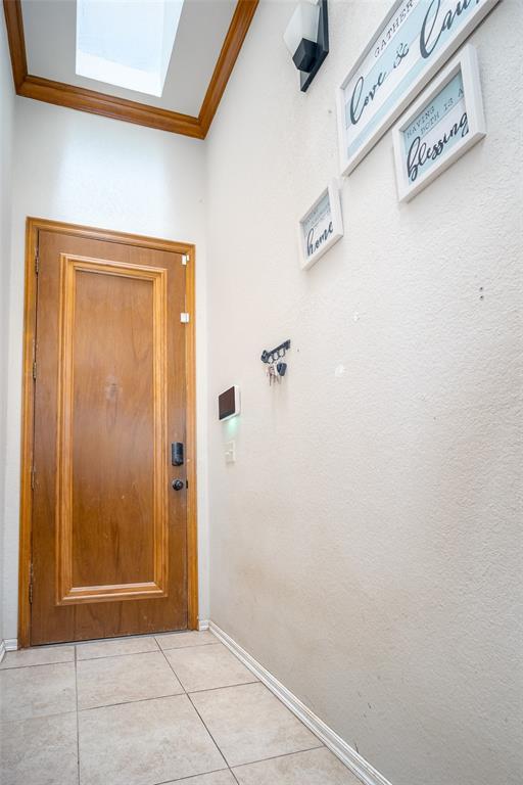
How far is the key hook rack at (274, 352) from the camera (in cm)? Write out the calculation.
Opposite edges: (260, 359), (290, 346)
Real size ≈ 13.7 cm
Size in pixels = √((290 − 260)² + (359 − 346)²) = 33 px
Focal length ≈ 550 px
Depth = focal length × real size ÷ size in pixels = 550 × 13.7 ÷ 33 = 228.3 cm
